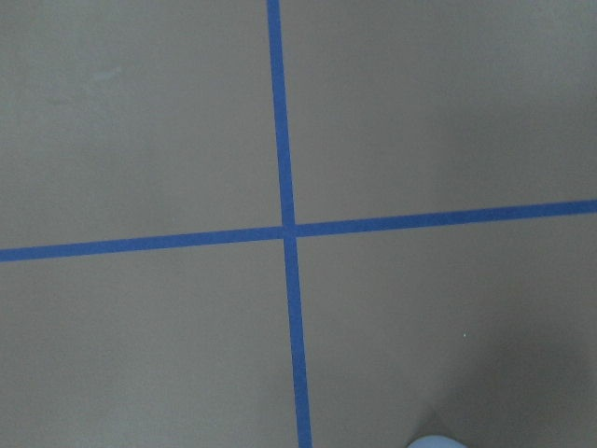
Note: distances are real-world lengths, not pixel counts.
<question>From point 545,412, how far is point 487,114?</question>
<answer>0.220 m</answer>
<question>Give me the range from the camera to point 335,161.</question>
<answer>0.331 m</answer>
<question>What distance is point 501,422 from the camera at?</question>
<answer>0.310 m</answer>
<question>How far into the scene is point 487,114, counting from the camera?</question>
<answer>0.326 m</answer>
